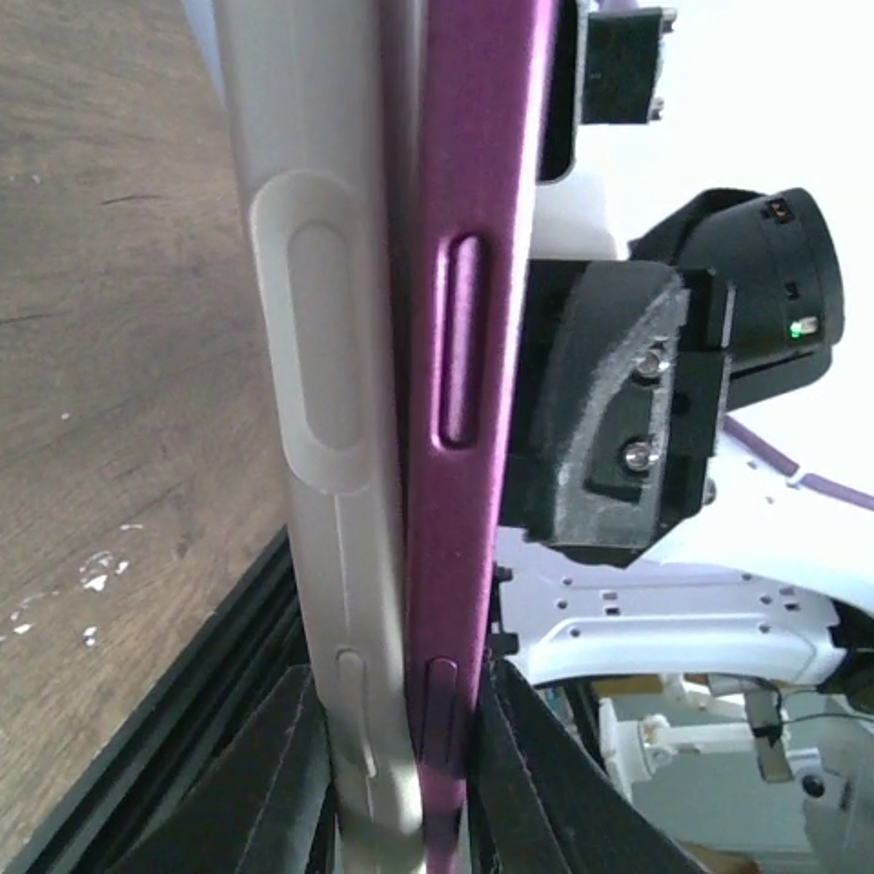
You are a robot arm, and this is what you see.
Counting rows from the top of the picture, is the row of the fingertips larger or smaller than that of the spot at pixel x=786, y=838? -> Smaller.
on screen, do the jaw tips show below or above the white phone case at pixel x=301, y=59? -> Below.
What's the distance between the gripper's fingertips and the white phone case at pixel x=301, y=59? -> Roughly 3.0 in.
